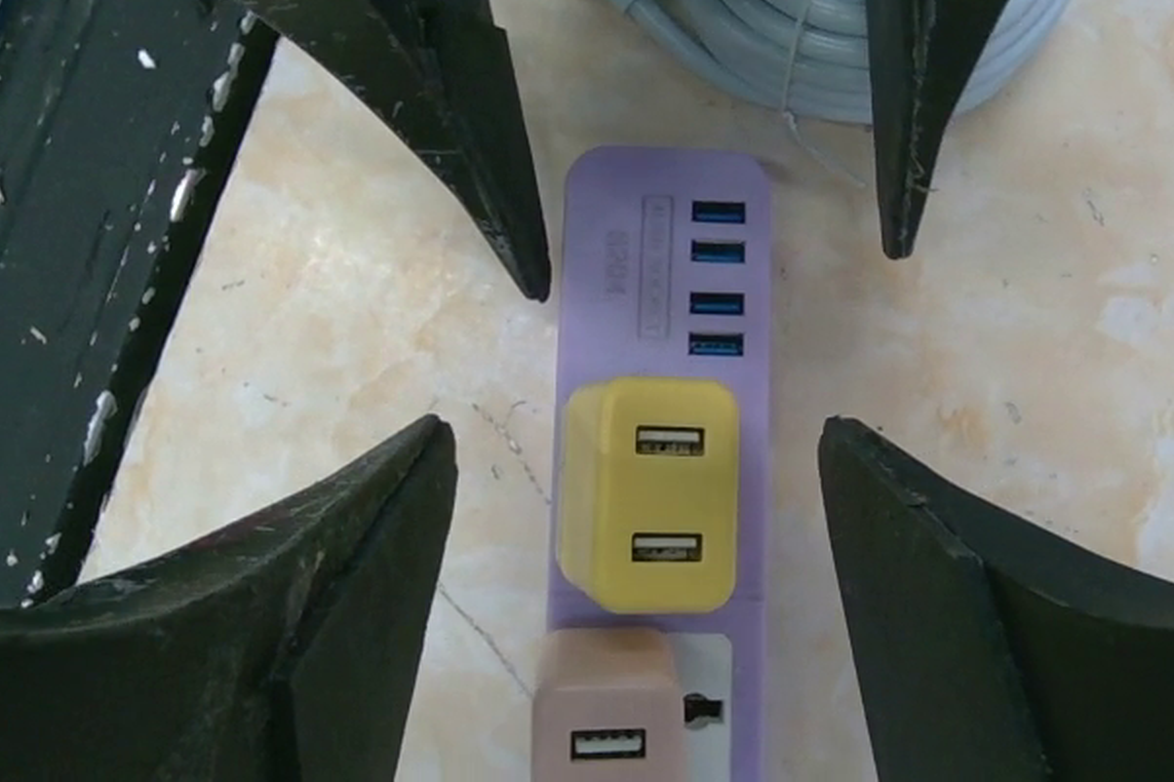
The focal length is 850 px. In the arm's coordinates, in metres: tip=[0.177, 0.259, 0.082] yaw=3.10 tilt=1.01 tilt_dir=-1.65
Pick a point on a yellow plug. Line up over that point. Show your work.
Yellow plug: at (650, 500)
Going straight down, the gripper lands at: (641, 435)
Gap right in the image ≈ 0.001 m
Gap up in the image ≈ -0.011 m
Image right, in the arm's axes = (cos(yaw), sin(yaw)) = (cos(3.10), sin(3.10)) = (-0.999, 0.042)
Image up, in the arm's axes = (-sin(yaw), cos(yaw)) = (-0.042, -0.999)
Move = gap right × image right + gap up × image up = 0.001 × (-0.999, 0.042) + (-0.011) × (-0.042, -0.999) = (-0.001, 0.011) m
Target = tip + move = (0.177, 0.259) + (-0.001, 0.011) = (0.176, 0.270) m
Length of the move = √((-0.001)² + 0.011²) = 0.011 m
Lined up already (within 0.02 m)? 0.011 < 0.02, so yes
